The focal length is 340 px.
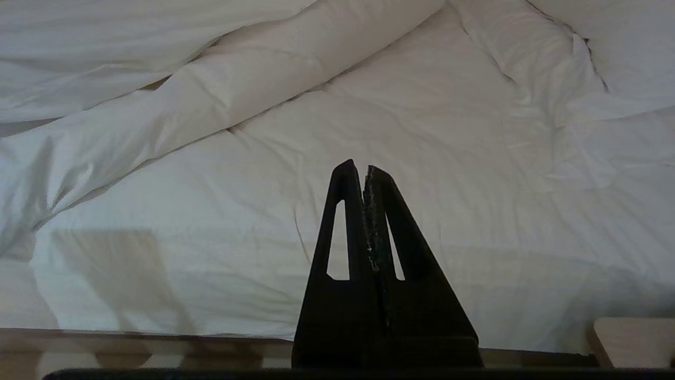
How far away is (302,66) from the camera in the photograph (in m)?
0.559

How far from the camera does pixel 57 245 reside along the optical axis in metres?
0.433

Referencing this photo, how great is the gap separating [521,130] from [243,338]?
498 millimetres

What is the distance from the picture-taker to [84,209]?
0.429 meters

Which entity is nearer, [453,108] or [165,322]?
[165,322]

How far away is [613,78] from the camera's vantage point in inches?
16.93

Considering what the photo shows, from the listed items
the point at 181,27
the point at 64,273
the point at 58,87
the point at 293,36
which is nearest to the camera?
the point at 58,87

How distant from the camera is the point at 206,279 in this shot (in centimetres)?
43.5

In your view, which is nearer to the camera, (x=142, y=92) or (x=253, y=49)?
(x=142, y=92)

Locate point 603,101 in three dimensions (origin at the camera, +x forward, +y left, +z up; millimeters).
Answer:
(430, -341, 115)

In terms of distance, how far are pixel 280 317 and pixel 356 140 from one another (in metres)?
0.268

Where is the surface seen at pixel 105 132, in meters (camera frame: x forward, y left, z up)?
(0.417, 0.283, 0.073)

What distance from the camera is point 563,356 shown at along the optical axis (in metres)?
0.447

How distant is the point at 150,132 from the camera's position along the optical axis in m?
0.441

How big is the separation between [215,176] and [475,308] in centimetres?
36.8

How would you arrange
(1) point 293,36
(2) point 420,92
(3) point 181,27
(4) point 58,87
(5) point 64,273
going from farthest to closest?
(2) point 420,92
(1) point 293,36
(3) point 181,27
(5) point 64,273
(4) point 58,87

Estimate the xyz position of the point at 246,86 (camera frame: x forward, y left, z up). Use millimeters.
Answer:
(508, 134, 157)

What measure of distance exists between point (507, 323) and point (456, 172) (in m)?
0.198

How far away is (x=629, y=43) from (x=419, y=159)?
0.960 ft

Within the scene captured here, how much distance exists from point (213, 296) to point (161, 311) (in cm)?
7.8

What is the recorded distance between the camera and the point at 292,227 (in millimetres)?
408

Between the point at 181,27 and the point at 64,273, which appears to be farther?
the point at 181,27

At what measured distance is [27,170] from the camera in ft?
1.293
